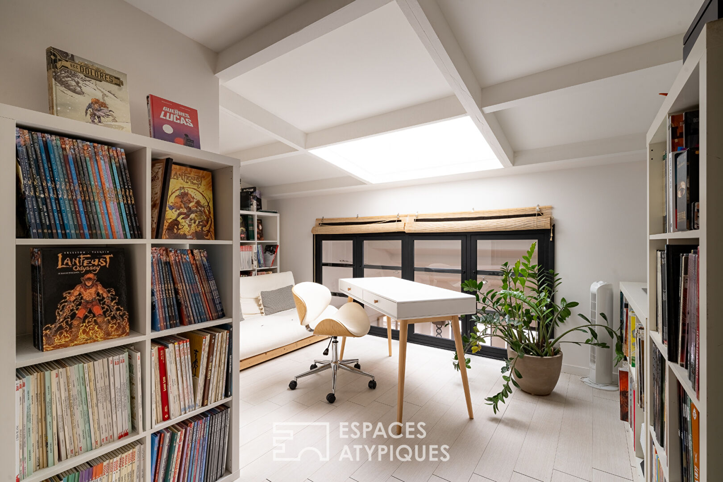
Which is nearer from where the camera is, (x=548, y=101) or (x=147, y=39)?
(x=147, y=39)

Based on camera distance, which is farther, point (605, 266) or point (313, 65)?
point (605, 266)

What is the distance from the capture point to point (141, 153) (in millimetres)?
1317

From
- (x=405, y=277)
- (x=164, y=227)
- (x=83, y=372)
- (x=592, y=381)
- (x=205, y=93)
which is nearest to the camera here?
(x=83, y=372)

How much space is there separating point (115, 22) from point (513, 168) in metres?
3.09

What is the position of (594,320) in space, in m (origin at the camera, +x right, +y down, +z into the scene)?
(2.01, 0.69, 2.93)

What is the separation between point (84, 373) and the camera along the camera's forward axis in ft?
3.81

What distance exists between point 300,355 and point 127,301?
2.60m

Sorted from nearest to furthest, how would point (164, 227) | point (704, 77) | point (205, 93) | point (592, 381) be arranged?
1. point (704, 77)
2. point (164, 227)
3. point (205, 93)
4. point (592, 381)

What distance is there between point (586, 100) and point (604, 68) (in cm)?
60

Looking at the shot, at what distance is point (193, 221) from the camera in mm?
1550

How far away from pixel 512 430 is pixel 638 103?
2282 millimetres

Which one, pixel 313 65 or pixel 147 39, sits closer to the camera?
pixel 147 39

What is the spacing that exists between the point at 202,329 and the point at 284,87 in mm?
1524

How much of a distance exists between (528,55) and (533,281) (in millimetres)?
2212

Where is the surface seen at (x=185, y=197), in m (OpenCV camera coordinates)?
(-0.79, -0.20, 1.52)

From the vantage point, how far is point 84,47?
136 cm

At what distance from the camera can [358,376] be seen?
3.14 meters

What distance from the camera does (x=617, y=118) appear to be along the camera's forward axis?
2.41 meters

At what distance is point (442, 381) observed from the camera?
3006mm

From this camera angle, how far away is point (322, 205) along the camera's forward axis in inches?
193

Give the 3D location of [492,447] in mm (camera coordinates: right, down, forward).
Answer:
(797, 1258, 2062)

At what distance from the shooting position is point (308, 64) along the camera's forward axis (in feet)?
6.27
